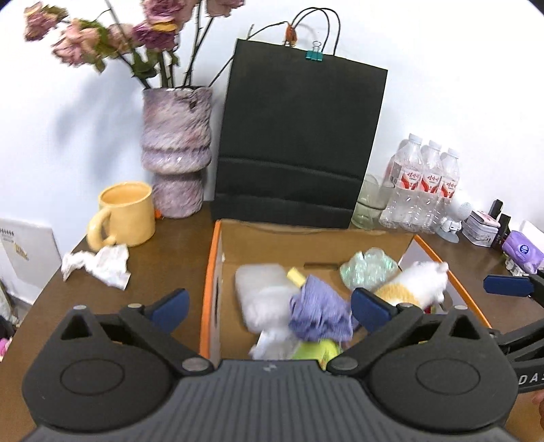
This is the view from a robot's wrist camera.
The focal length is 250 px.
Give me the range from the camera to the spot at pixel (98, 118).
About 449 mm
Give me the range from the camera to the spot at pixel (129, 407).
About 38 mm
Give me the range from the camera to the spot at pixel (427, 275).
About 257 mm
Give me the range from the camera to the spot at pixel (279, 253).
About 376 mm
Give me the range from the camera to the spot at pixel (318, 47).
About 397 mm
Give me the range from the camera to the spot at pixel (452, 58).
About 383 mm
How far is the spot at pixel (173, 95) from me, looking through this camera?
About 332 mm
